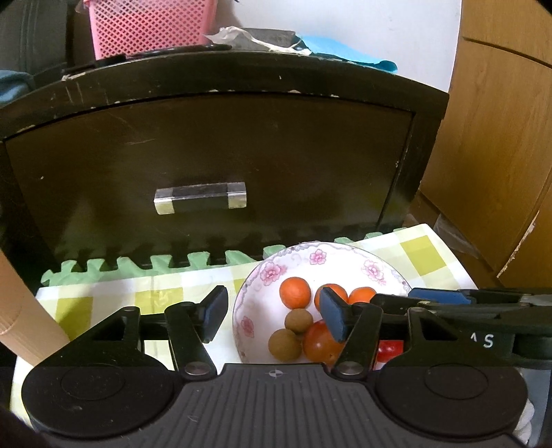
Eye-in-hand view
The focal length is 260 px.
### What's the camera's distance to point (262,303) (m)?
0.243 m

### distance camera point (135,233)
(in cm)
26.2 cm

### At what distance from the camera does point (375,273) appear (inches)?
10.4 in

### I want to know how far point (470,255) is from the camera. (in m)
0.627 m

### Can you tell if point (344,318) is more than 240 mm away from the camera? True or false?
false

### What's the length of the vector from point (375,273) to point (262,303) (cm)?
12.5 cm

